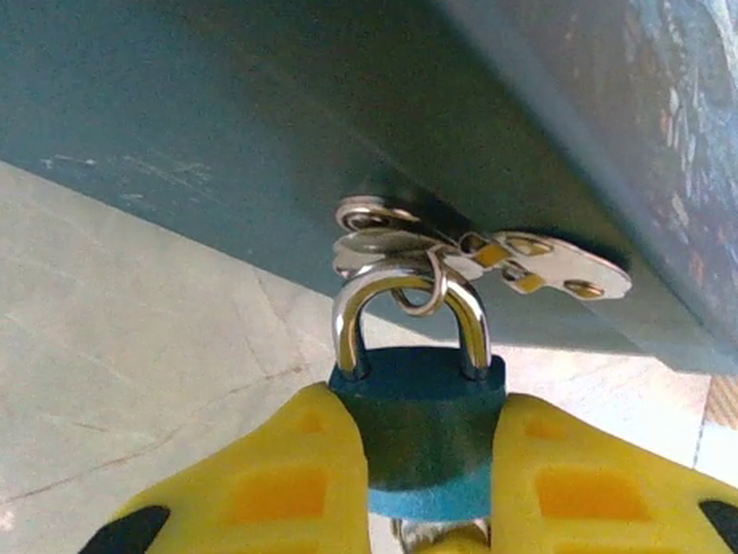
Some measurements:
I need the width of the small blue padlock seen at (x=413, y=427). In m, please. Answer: around 0.023 meters
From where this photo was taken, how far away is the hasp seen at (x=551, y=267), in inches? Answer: around 2.8 inches
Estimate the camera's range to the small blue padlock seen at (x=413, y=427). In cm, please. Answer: around 8.0 centimeters
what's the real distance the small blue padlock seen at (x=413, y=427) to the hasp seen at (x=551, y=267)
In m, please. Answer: around 0.028 meters
